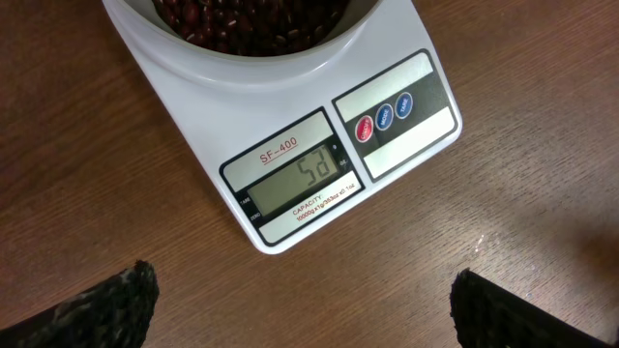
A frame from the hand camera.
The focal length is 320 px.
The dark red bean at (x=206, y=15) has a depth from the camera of 17.8 centimetres.
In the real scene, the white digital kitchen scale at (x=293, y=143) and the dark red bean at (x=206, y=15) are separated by 8.9 centimetres, point to point.
